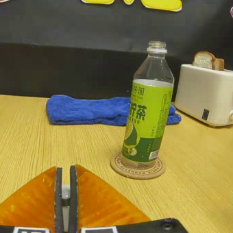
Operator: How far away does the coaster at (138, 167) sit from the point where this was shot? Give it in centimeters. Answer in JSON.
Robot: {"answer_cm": 33.7}
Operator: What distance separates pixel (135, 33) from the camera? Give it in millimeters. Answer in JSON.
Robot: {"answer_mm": 653}
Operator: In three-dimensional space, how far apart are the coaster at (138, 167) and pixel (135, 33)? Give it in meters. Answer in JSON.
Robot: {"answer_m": 0.500}
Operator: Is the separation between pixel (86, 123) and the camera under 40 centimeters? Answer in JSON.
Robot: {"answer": false}
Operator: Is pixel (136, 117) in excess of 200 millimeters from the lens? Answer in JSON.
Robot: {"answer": true}
